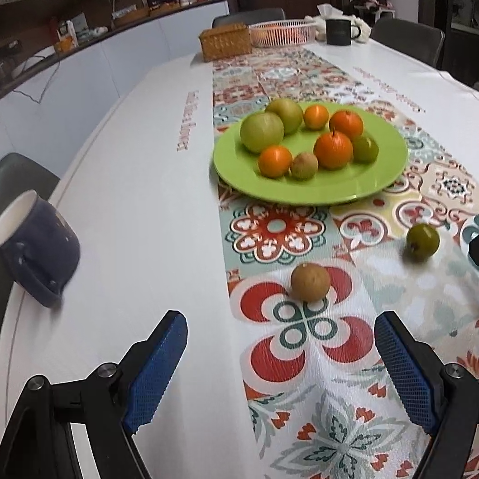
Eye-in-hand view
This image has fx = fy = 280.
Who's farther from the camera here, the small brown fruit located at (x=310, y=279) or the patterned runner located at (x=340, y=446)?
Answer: The small brown fruit.
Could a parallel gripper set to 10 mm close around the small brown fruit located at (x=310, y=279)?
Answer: No
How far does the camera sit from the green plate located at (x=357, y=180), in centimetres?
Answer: It's roughly 25.2 cm from the lens.
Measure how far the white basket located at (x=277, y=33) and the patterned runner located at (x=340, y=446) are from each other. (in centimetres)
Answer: It comes to 100.1 cm.
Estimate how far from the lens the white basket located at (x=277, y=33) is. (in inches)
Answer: Looks like 28.8 in.
